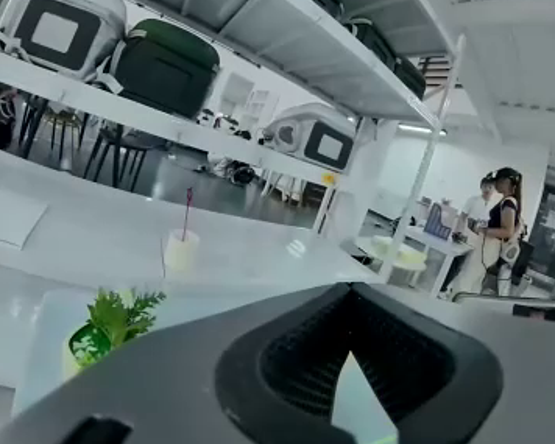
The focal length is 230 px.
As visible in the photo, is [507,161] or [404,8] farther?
[507,161]

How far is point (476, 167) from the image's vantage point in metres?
3.258

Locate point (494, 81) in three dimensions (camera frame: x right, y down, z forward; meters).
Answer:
(2.662, -1.668, 1.751)

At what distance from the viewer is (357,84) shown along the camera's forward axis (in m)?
0.852

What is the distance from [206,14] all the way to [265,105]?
399.2cm

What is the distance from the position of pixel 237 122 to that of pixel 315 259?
4.592m

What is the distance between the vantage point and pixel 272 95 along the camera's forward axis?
426.0 cm

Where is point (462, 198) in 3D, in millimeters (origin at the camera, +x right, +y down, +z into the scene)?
(3401, -286, 3524)

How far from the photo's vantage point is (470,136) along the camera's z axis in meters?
3.263

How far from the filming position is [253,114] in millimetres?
4661

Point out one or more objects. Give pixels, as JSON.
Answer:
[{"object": "person", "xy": [501, 225]}]

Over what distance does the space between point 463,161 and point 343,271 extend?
4.144 meters

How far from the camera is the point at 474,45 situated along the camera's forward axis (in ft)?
4.644

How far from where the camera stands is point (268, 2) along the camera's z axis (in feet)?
1.616

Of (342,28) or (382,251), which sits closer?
(342,28)

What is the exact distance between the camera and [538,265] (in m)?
3.254

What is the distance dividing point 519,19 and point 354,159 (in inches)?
69.41
